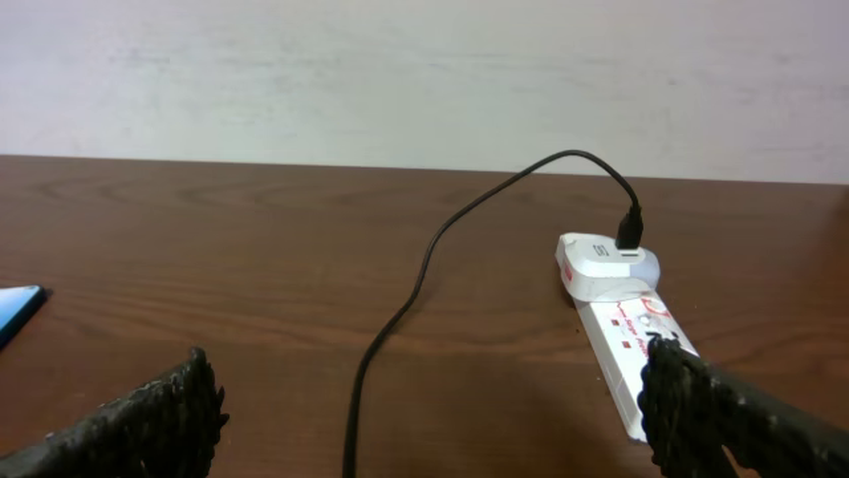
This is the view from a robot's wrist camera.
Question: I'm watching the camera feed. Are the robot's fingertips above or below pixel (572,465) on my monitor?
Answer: above

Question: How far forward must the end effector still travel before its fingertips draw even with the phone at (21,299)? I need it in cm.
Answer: 22.7

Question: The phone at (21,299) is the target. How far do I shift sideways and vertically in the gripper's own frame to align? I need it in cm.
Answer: 33.3 left and 12.3 down

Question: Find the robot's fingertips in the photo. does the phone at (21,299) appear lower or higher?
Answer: higher

